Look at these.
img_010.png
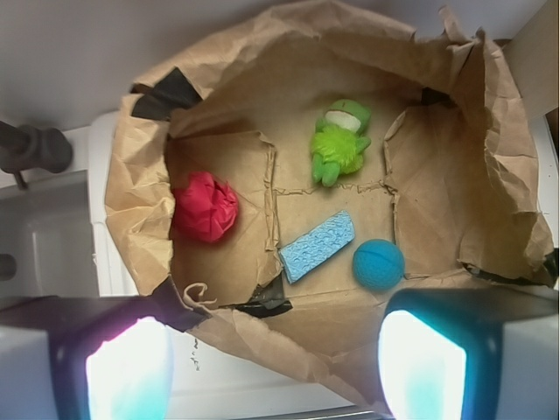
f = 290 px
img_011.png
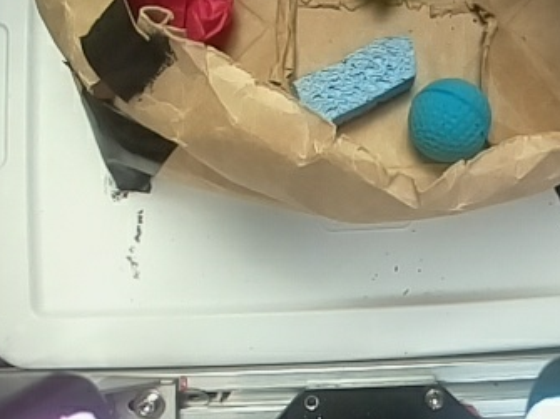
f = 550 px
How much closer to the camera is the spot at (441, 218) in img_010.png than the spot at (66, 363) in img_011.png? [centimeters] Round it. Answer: 4
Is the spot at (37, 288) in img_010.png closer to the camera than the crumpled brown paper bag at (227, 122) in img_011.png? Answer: no
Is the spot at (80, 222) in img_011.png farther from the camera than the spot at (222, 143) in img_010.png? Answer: yes
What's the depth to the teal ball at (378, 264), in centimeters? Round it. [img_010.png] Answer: 22
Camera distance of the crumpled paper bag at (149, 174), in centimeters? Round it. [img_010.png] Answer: 16
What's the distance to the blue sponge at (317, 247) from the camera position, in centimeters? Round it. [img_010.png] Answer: 23
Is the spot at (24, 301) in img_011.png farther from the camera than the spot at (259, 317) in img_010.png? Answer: yes
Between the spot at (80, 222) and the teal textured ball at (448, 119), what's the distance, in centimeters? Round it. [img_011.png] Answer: 20
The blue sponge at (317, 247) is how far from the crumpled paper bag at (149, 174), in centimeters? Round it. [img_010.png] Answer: 14
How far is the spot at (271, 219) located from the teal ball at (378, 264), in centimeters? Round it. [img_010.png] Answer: 9
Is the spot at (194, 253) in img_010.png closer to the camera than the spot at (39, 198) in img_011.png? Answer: yes
